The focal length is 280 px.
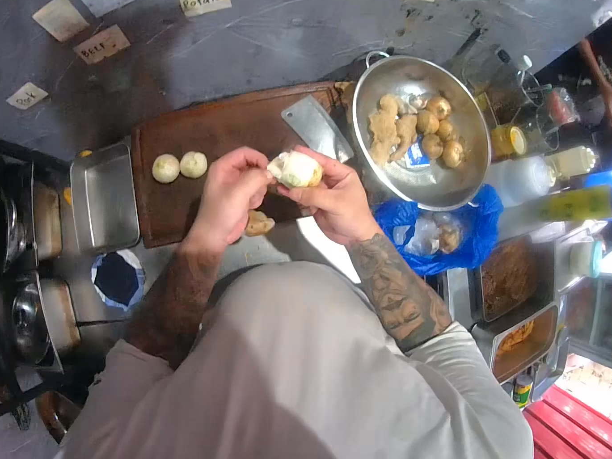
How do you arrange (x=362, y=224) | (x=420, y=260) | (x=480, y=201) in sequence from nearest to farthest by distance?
(x=362, y=224)
(x=480, y=201)
(x=420, y=260)

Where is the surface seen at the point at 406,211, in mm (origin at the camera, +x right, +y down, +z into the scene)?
(191, -34, 491)

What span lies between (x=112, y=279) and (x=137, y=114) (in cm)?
41.7

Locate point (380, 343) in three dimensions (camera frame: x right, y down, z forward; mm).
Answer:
(94, 137, 305)

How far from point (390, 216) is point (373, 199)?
108 mm

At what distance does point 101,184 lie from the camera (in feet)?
1.76

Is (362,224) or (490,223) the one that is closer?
(362,224)

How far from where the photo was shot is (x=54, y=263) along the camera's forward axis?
540 millimetres

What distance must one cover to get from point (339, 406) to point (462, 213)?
55.9 centimetres

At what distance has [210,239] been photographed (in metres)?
0.30

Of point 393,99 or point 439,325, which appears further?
point 393,99

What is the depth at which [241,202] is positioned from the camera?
0.30m

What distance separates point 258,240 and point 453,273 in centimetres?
51.5

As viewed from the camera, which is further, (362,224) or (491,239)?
(491,239)

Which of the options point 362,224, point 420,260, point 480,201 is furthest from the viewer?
point 420,260

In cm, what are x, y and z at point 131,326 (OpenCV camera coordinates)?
(-22.5, 13.0, 29.1)

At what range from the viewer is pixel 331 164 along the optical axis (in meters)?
0.34

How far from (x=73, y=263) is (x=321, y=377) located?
705 mm

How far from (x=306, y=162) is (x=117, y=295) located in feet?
1.89

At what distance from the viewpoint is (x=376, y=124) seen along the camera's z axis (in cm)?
55.6

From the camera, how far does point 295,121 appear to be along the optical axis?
1.865 feet

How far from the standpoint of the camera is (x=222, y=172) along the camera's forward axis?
0.31m

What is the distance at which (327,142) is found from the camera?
56.7cm
